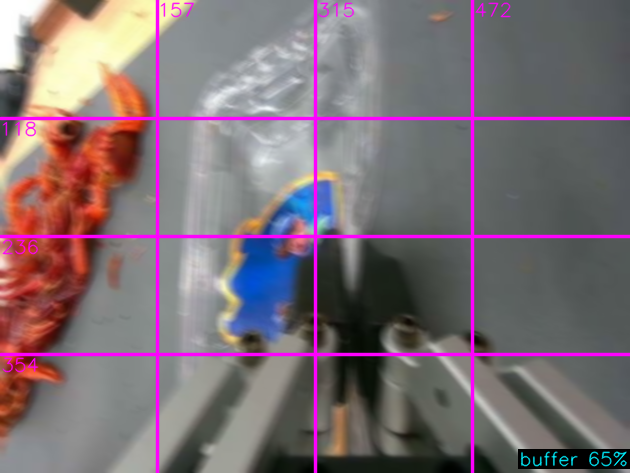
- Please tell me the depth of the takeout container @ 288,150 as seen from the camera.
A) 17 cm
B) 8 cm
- A) 17 cm
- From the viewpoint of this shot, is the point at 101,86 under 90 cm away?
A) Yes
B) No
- A) Yes
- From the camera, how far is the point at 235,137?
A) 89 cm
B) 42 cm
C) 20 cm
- C) 20 cm
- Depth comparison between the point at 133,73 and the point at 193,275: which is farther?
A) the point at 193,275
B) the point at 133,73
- B) the point at 133,73
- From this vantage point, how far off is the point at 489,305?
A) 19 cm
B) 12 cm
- B) 12 cm
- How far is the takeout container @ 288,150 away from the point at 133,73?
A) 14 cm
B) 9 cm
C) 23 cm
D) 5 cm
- C) 23 cm
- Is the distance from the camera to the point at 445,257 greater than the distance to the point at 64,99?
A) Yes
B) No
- B) No
